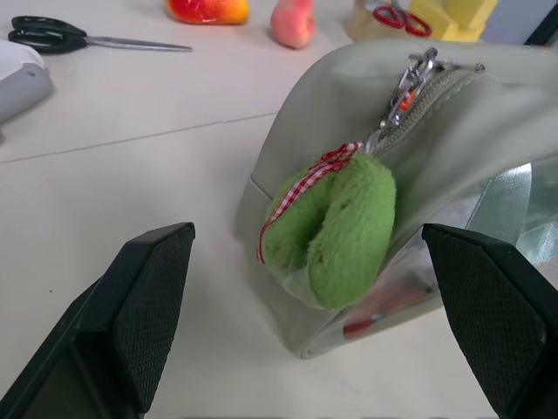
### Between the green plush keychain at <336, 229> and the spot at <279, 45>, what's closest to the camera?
the green plush keychain at <336, 229>

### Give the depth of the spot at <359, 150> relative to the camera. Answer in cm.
11.1 centimetres

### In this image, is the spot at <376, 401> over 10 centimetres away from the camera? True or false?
true

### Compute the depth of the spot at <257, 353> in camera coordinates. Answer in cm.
19.4 centimetres

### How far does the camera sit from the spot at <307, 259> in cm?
10.4 centimetres

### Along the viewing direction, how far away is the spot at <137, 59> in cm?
34.9 centimetres

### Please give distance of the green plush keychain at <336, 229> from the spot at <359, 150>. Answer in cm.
3.0 centimetres

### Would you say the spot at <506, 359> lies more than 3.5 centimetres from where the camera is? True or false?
true

